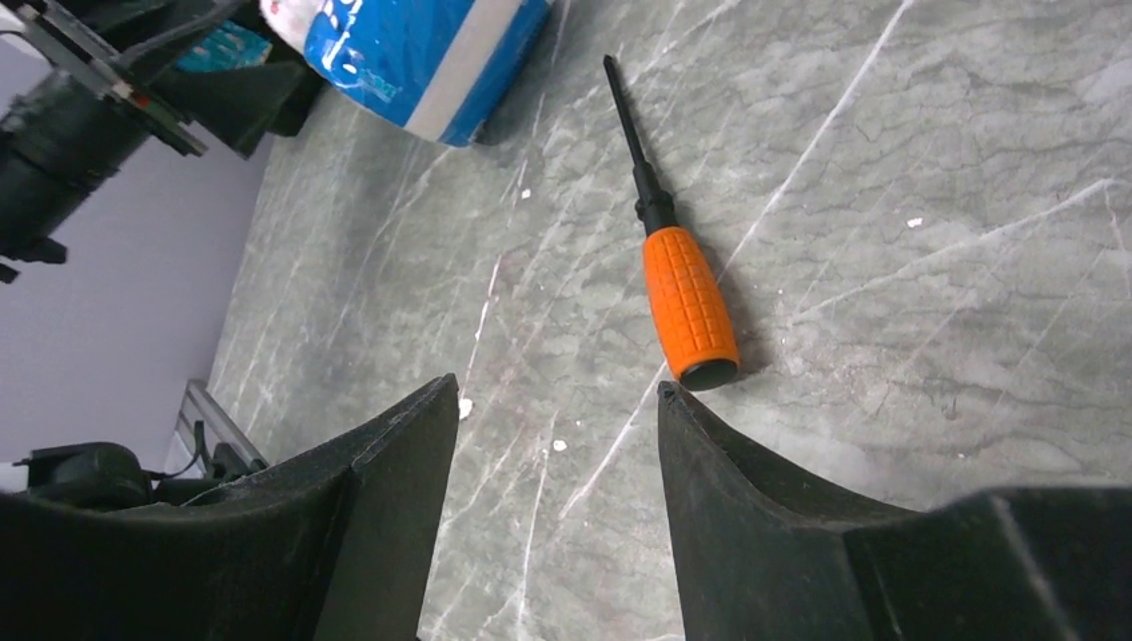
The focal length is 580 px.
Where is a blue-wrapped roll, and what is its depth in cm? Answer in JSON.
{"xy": [422, 56], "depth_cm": 29.4}
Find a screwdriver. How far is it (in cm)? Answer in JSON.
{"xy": [685, 299], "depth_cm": 21.0}
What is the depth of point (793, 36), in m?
0.229
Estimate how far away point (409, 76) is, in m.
0.298
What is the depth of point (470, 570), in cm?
30.0
